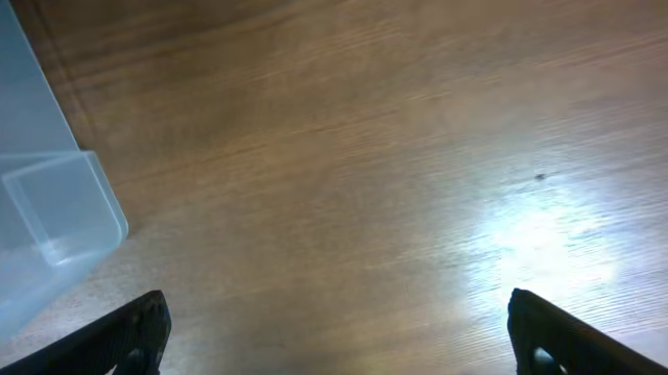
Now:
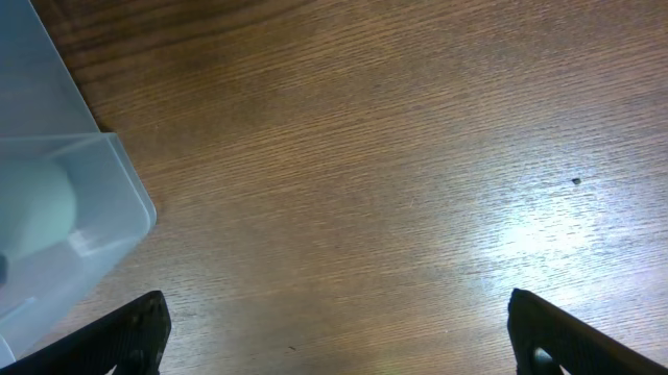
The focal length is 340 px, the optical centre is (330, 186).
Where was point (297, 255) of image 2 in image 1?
[285, 253]
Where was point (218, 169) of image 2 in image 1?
[209, 171]
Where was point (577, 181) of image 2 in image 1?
[542, 178]
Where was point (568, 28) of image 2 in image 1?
[524, 40]
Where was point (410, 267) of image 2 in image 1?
[392, 262]
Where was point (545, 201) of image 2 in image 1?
[513, 197]
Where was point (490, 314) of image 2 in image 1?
[468, 306]
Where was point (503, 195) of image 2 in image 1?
[475, 191]
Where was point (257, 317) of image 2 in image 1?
[246, 315]
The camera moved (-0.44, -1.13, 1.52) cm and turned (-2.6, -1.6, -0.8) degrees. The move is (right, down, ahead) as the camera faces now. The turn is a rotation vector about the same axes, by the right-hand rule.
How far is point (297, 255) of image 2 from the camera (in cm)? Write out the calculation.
Match in image 1: (285, 253)
Lens distortion: small
With the camera's turn undone = (285, 253) rotated by (2.6, 1.6, 0.8) degrees = (294, 236)
Disparity in y = 236 − 255 = -19 px
Pixels from centre = 236 − 186 = 50 px
Depth = (focal length × move down − pixels from centre × move ahead) / disparity = (340 × (-1.13) − 50 × 1.52) / (-19) = (-384.2 − 76) / (-19) = -460.2 / (-19) = 24.2 cm
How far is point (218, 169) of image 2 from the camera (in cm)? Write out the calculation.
Match in image 1: (209, 171)
Lens distortion: small
With the camera's turn undone = (209, 171) rotated by (2.6, 1.6, 0.8) degrees = (220, 154)
Disparity in y = 154 − 169 = -15 px
Pixels from centre = 154 − 186 = -32 px
Depth = (focal length × move down − pixels from centre × move ahead) / disparity = (340 × (-1.13) − (-32) × 1.52) / (-15) = (-384.2 − (-48.64)) / (-15) = -335.56 / (-15) = 22.4 cm
